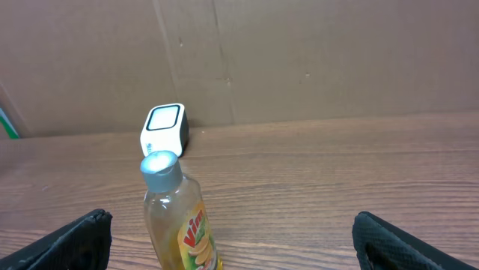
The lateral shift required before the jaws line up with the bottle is 5.1 centimeters to the left.
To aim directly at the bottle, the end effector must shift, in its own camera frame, down.
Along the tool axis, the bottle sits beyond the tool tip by 8.2 centimeters.
